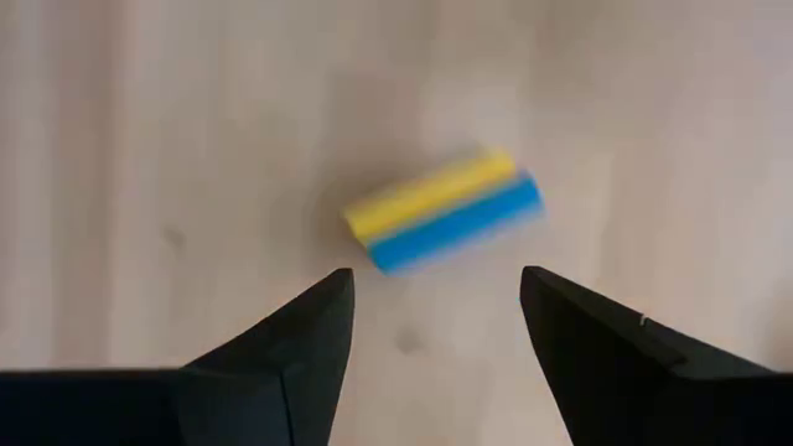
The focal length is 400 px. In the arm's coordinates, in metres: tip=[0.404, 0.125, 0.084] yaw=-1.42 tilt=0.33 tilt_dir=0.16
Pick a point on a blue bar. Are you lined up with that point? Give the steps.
Blue bar: at (444, 231)
Going straight down, the gripper lands at: (419, 263)
Gap right in the image ≈ 0.010 m
Gap up in the image ≈ 0.014 m
Image right, in the arm's axes = (cos(yaw), sin(yaw)) = (cos(-1.42), sin(-1.42)) = (0.150, -0.989)
Image up, in the arm's axes = (-sin(yaw), cos(yaw)) = (0.989, 0.150)
Move = gap right * image right + gap up * image up = 0.010 * (0.150, -0.989) + 0.014 * (0.989, 0.150) = (0.015, -0.008) m
Target = tip + move = (0.404, 0.125) + (0.015, -0.008) = (0.419, 0.117) m
Length of the move = sqrt(0.015^2 + (-0.008)^2) = 0.017 m
Lined up (within 0.02 m)? 0.017 < 0.02, so yes
